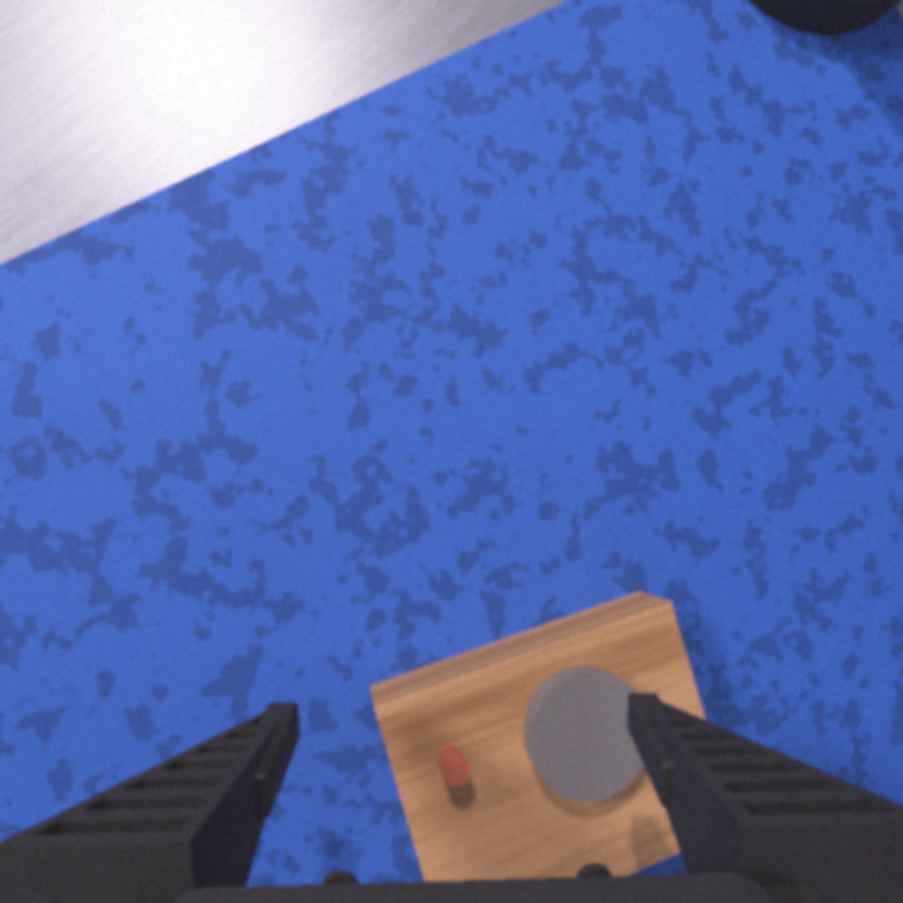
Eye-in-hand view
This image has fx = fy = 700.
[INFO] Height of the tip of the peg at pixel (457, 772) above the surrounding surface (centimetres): 0.9
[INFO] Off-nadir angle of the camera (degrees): 10
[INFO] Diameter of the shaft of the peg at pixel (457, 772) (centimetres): 0.7
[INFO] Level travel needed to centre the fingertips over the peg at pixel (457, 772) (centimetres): 2.3
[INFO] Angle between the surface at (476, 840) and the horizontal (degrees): 0
